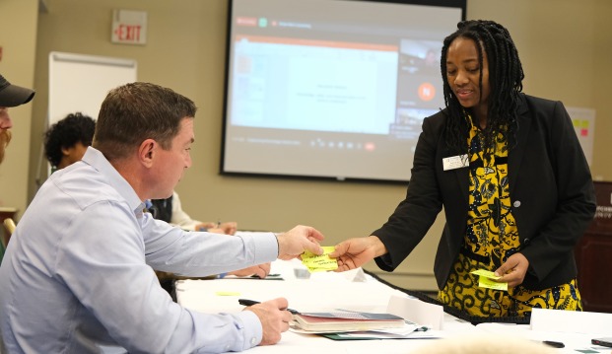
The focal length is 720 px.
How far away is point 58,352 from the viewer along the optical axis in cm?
151

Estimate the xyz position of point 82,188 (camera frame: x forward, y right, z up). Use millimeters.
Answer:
(1539, -479, -25)

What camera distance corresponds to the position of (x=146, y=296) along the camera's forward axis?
1459 millimetres

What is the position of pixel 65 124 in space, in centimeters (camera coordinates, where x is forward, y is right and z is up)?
(387, -130, 28)

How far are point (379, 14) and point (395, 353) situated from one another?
204 inches

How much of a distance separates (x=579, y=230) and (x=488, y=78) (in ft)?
1.81

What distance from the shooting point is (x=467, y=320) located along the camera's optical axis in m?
2.11

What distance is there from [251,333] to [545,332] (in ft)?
2.72

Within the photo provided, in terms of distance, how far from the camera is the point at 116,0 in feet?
20.6

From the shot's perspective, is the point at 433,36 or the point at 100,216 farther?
the point at 433,36

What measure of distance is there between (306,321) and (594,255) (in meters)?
4.85

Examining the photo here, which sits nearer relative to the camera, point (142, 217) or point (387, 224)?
point (142, 217)

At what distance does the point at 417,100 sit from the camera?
255 inches

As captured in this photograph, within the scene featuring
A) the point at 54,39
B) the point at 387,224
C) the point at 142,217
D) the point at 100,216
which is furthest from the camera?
the point at 54,39

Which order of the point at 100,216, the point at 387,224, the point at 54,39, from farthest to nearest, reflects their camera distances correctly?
the point at 54,39 → the point at 387,224 → the point at 100,216

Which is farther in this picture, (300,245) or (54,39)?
(54,39)

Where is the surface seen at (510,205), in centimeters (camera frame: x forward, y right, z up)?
(223, 64, -9)

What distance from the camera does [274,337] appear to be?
1686 millimetres

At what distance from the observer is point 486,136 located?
2.30 metres

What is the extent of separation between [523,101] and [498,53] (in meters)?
0.18

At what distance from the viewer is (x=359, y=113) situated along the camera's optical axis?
6410 millimetres

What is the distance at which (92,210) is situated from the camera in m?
1.49

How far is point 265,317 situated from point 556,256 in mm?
966
